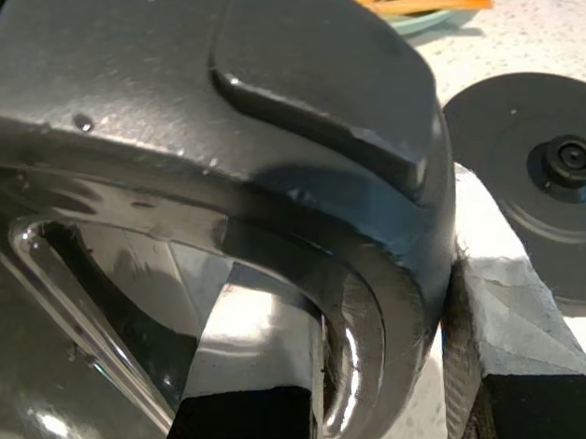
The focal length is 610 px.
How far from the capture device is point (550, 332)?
0.087 metres

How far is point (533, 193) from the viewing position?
293 mm

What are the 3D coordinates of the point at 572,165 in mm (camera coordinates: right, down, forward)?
(136, -27, 289)

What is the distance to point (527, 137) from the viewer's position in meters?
0.308

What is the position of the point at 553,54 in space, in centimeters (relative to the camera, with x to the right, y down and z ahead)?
(16.1, -10.2, 36.5)

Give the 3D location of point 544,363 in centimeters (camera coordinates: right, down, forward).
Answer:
(3.4, 2.0, 8.2)

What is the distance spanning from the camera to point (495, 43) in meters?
0.367

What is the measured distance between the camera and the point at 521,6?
384mm

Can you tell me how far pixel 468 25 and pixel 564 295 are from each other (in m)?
0.188

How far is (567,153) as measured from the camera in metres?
0.293

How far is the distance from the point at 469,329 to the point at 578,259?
0.218m

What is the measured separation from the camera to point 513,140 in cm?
30.8

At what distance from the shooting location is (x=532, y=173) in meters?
0.297

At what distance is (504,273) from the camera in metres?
0.098
